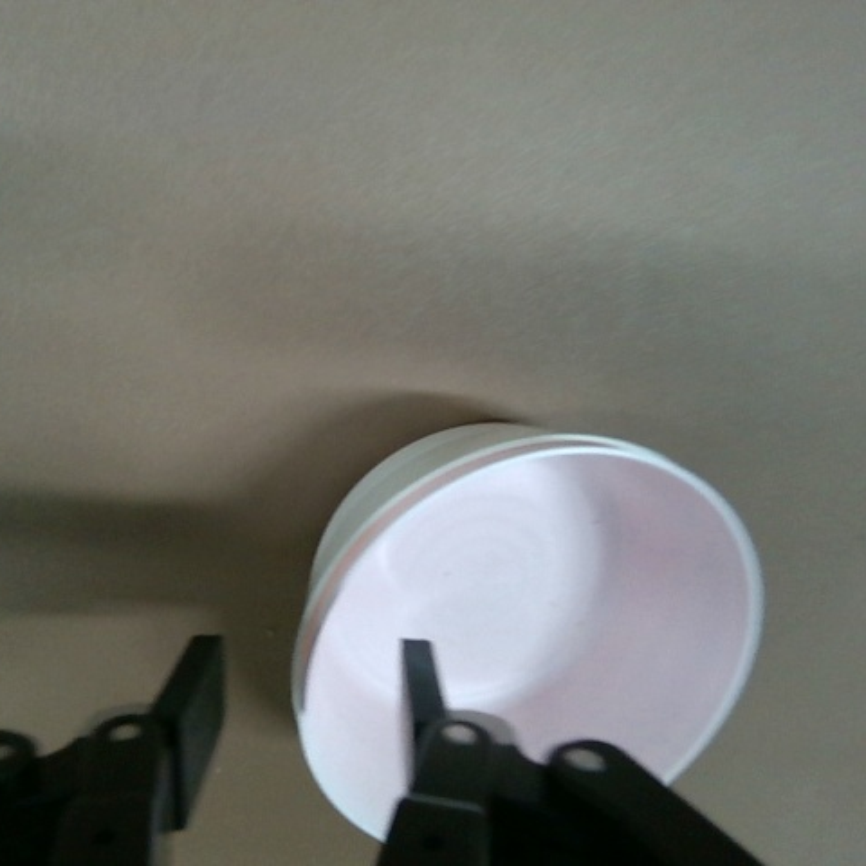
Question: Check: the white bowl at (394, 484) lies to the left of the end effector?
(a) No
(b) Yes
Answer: a

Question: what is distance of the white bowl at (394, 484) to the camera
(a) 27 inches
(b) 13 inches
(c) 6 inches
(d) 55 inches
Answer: c

